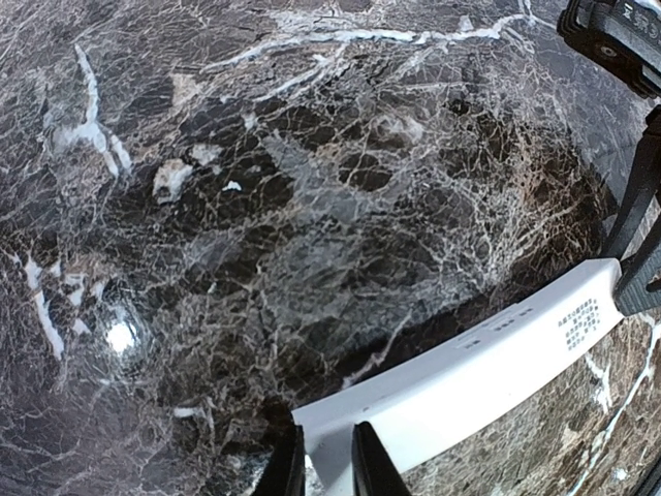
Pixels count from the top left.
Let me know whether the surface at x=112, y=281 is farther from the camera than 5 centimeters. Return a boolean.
true
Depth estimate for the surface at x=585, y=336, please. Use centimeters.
11.3 centimeters
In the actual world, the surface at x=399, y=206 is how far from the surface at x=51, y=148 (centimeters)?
13.9 centimeters
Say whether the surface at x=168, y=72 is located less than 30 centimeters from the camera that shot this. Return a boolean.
true
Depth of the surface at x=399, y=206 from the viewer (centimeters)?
12.9 centimeters
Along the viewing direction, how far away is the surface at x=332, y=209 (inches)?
4.9 inches
